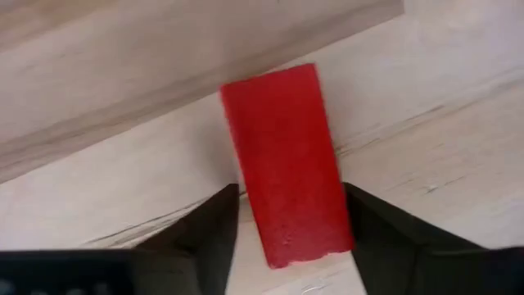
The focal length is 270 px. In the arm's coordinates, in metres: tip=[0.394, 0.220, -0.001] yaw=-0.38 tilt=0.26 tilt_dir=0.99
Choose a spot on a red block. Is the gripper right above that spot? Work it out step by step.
Red block: pixel (286, 165)
Going straight down, the gripper lands at: (293, 193)
Gap right in the picture ≈ -0.006 m
Gap up in the picture ≈ 0.016 m
Picture right, in the arm's axes = (cos(yaw), sin(yaw)) = (cos(-0.38), sin(-0.38)) = (0.929, -0.371)
Picture up, in the arm's axes = (-sin(yaw), cos(yaw)) = (0.371, 0.929)
Move = gap right × picture right + gap up × picture up = -0.006 × (0.929, -0.371) + 0.016 × (0.371, 0.929) = (0.000, 0.017) m
Goal = tip + move = (0.394, 0.220) + (0.000, 0.017) = (0.394, 0.237) m
Length of the move = √(0.000² + 0.017²) = 0.017 m
Lined up (within 0.02 m)? 0.017 < 0.02, so yes
